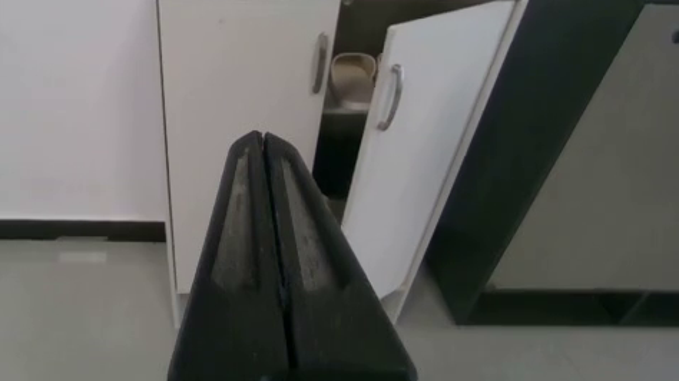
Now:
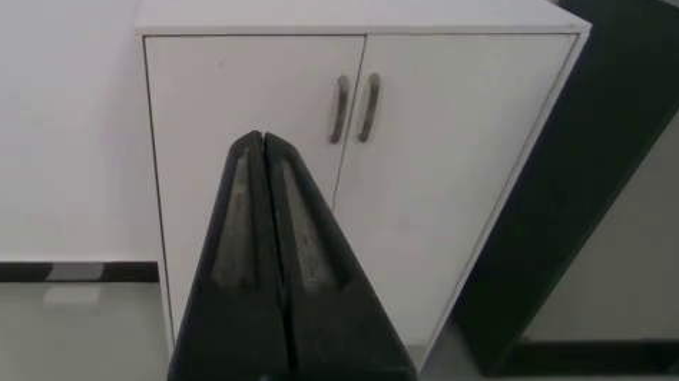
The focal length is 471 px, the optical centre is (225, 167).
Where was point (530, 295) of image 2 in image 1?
[494, 244]
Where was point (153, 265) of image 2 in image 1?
[161, 225]
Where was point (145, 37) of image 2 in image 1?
out of view
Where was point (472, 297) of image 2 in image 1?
[446, 253]
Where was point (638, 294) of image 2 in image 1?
[588, 244]
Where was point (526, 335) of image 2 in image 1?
[491, 283]
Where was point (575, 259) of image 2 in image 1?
[530, 209]
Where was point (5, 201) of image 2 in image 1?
[24, 161]
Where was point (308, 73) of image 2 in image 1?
[293, 32]
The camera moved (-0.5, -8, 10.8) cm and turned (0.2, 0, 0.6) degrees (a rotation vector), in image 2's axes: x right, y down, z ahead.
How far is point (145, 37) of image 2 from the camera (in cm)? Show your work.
Match in image 1: out of view, so can't triangulate
Depth ≈ 51.1 cm
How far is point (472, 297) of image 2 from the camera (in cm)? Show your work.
Match in image 1: (446, 253)
Lens distortion: small
With the camera's turn undone = (446, 253) rotated by (-0.2, 0, -0.6) degrees = (447, 252)
Shift in y = 252 - 297 = -45 px
Pixels from centre = 252 - 167 = 85 px
Depth = (focal length × move down - pixels from centre × move ahead) / shift = (471 × (-8) - 85 × 10.8) / (-45) = (-3768 - 918) / (-45) = -4686 / (-45) = 104.1 cm
